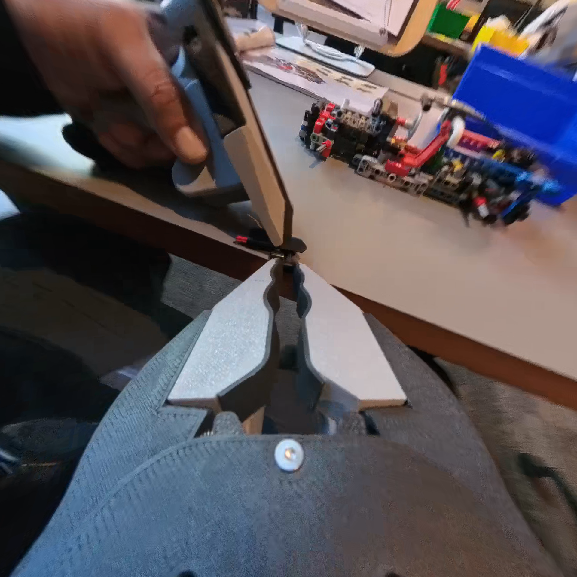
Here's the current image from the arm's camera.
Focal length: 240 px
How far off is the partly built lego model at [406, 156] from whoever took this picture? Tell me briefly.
I'd say 24 centimetres.
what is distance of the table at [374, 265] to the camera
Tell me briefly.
Somewhere near 18 centimetres.
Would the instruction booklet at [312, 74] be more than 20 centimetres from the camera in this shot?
Yes.
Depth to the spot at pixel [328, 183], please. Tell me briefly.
I'd estimate 23 centimetres.
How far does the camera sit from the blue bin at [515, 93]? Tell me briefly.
Looks like 44 centimetres.
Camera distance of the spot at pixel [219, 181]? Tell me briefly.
The depth is 14 centimetres.
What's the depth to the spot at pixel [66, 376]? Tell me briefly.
It's about 14 centimetres away.
